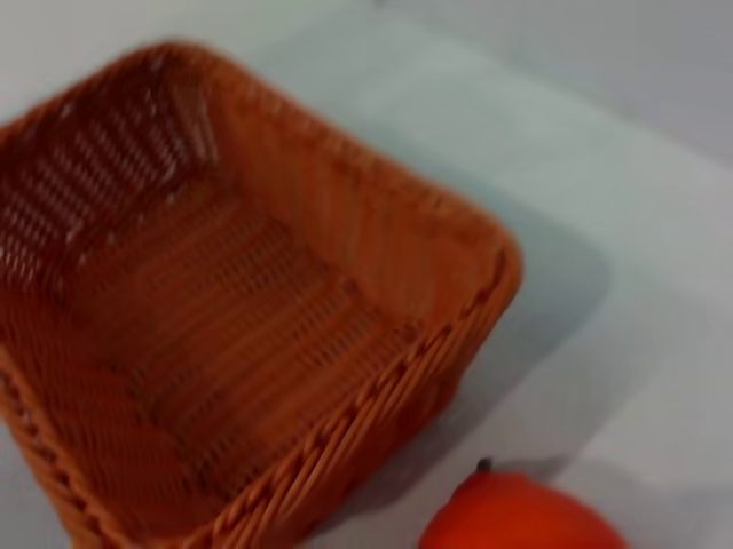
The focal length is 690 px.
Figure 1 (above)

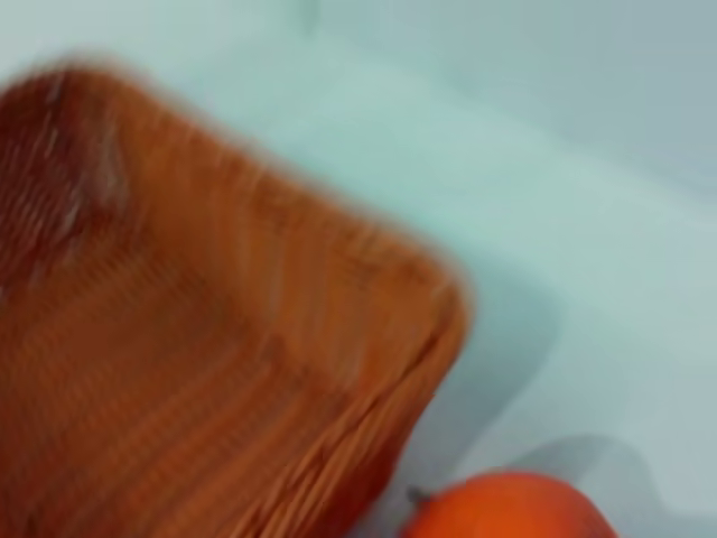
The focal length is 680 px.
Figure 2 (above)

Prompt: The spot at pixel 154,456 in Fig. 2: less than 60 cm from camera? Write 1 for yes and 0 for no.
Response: 1

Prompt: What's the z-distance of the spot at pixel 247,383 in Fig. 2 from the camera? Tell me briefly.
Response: Depth: 40.6 cm.

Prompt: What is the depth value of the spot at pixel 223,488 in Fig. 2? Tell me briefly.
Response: The depth is 36.6 cm.

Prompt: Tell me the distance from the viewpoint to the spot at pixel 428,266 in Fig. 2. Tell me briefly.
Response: It's 31.8 cm away.

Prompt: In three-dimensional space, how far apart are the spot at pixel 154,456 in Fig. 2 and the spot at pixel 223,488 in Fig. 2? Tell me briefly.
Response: Roughly 4.5 cm in a straight line.

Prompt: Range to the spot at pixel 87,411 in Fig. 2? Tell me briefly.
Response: The depth is 39.8 cm.

